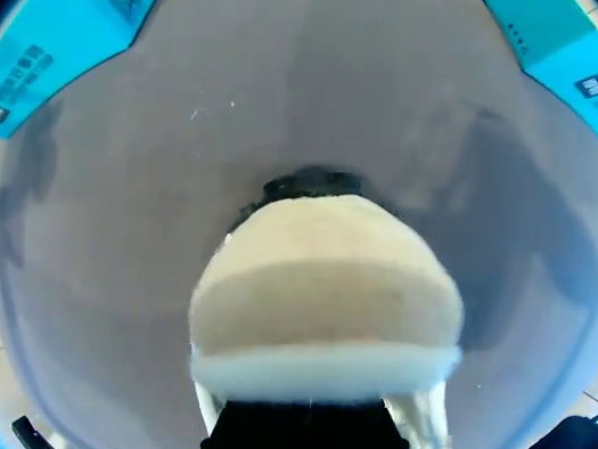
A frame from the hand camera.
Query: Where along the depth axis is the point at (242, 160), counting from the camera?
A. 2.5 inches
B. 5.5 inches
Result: B
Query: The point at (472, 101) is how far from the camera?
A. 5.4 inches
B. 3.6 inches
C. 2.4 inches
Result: A
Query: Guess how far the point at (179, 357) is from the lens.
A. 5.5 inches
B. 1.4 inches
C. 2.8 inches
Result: A
